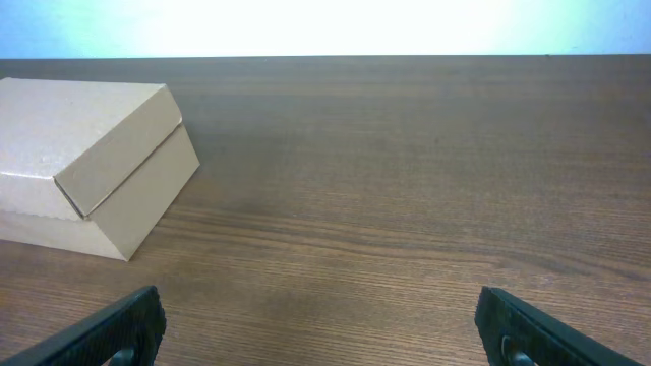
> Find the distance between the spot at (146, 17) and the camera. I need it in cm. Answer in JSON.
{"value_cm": 60.1}
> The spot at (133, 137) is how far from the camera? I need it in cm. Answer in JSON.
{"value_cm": 27.6}
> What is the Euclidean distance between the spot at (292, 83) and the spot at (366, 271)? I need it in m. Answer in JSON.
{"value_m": 0.353}
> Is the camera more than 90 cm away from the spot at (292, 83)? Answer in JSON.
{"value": false}
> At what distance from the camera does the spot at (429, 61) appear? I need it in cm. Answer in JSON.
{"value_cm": 54.5}
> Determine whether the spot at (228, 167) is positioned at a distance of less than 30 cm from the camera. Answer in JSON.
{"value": false}
